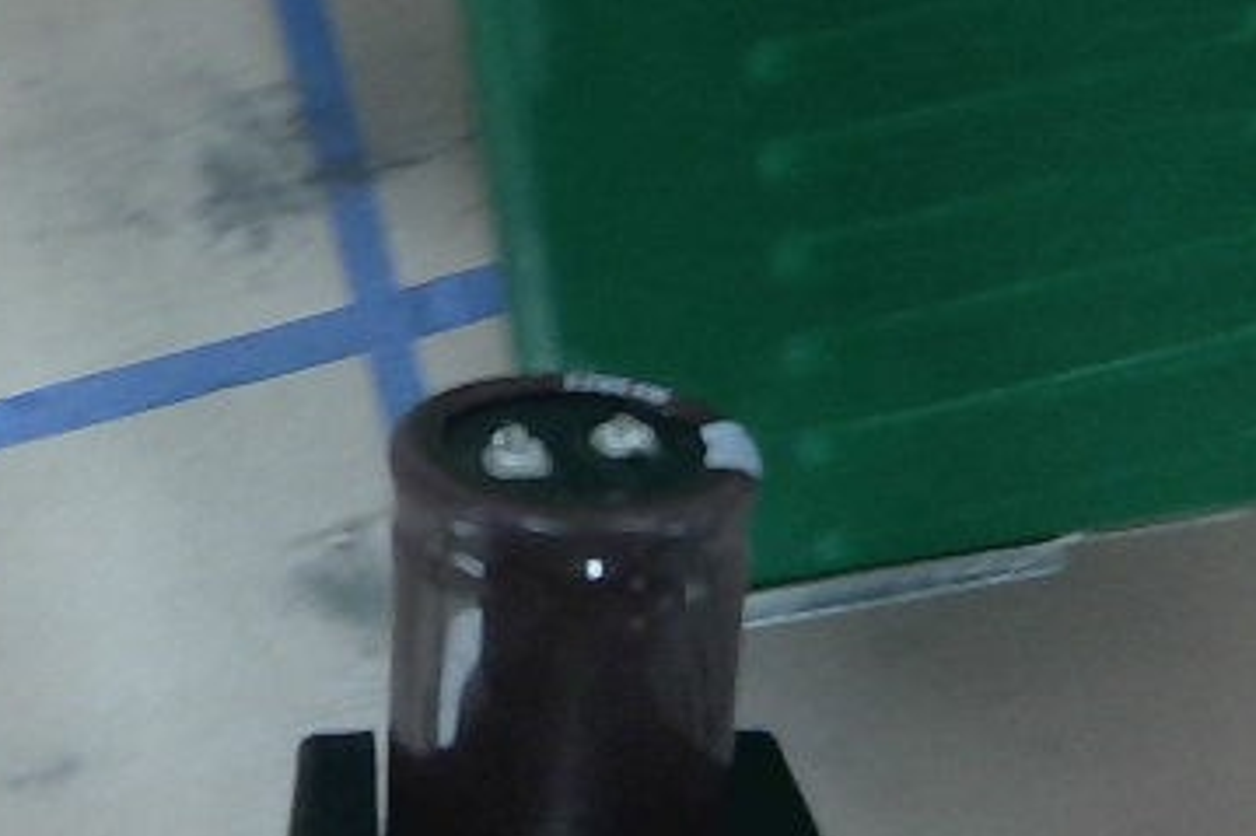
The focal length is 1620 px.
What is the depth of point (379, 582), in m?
0.329
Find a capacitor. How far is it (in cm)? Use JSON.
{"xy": [575, 508], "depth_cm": 13.1}
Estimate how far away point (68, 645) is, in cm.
33.2
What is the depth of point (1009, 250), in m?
0.244
